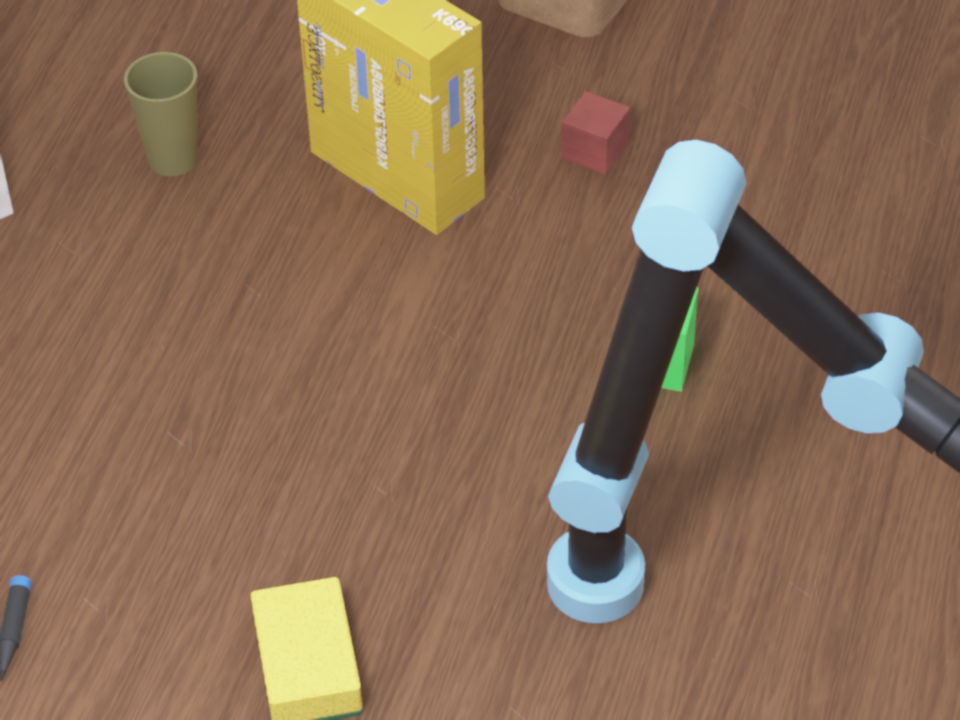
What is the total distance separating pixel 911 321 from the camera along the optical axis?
2256mm

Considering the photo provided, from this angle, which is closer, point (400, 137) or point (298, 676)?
point (298, 676)

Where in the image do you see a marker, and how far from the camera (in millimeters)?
(13, 620), 2035 millimeters

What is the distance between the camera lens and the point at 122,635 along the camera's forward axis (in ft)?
6.708

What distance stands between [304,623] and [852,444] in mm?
507

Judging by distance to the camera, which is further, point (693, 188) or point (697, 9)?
point (697, 9)

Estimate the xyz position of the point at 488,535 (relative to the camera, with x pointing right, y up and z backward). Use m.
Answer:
(0.007, -0.147, -2.106)

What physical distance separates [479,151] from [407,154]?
71 mm

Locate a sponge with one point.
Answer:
[307, 651]

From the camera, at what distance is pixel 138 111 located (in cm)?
232.9

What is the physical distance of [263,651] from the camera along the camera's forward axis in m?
1.984

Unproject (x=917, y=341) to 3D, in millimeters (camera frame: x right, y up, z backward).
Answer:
(322, 14, -1854)

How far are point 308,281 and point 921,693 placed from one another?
26.76 inches

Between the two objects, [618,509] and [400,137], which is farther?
[400,137]

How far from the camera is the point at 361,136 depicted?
2.327m

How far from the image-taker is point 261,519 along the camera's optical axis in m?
2.120

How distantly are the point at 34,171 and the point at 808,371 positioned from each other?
76.1cm

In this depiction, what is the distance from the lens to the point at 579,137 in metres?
2.367

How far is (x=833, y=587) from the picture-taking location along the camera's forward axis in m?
2.065
